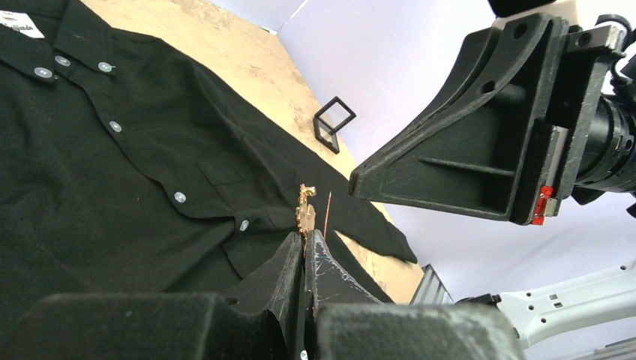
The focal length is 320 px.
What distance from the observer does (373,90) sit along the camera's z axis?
769mm

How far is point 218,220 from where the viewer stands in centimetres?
31.2

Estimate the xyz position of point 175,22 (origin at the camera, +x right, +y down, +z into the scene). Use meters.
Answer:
(-0.230, -0.251, 0.497)

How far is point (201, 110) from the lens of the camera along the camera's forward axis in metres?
0.390

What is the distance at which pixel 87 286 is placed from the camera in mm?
205

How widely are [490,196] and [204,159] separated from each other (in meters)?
0.309

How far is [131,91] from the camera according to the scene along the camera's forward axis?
0.341m

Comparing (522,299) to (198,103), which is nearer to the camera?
(198,103)

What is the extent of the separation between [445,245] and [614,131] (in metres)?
0.624

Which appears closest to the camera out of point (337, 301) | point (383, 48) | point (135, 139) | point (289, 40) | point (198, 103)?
point (337, 301)

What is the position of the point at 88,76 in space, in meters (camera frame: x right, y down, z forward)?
(-0.227, -0.103, 0.308)

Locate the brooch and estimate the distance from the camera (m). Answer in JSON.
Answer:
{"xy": [305, 212], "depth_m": 0.146}

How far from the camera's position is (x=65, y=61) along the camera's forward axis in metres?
0.300

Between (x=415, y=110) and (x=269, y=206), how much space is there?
0.476m

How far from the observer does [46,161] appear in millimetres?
231

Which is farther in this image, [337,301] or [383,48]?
[383,48]

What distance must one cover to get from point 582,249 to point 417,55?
52.0 centimetres

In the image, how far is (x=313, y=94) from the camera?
81.4 cm
